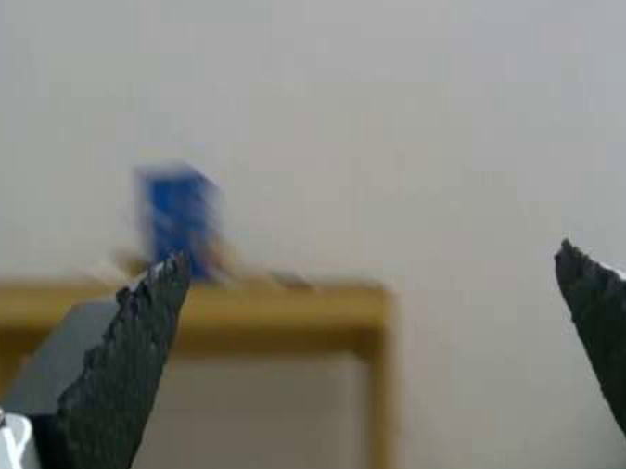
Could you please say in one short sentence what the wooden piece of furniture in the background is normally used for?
It is normally used for holding or supporting things on its flat top.
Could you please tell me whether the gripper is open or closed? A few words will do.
It is open.
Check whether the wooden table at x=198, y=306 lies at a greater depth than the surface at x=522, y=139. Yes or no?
no
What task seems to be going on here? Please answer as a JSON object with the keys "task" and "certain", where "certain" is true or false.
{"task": "unclear; nothing is held, and the gripper may be moving or approaching items on the furniture", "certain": false}
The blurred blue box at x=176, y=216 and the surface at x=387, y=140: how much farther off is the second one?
0.42 m
